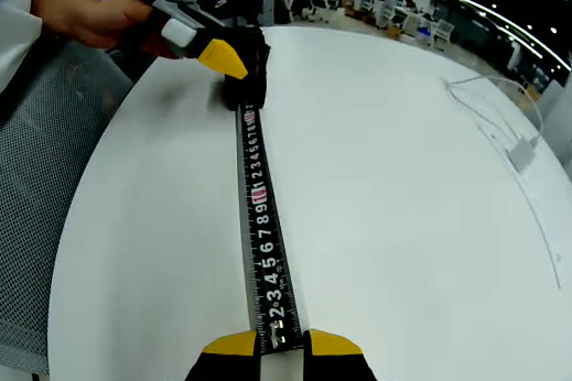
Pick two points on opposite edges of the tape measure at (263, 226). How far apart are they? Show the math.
Actual span ≈ 2.6 cm
Edges: (242, 231), (279, 224)
Span in the image = √((279 - 242)² + (231 - 224)²) = 38 px
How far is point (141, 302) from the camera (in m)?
0.130
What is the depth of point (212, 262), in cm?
14.9
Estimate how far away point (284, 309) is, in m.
0.118
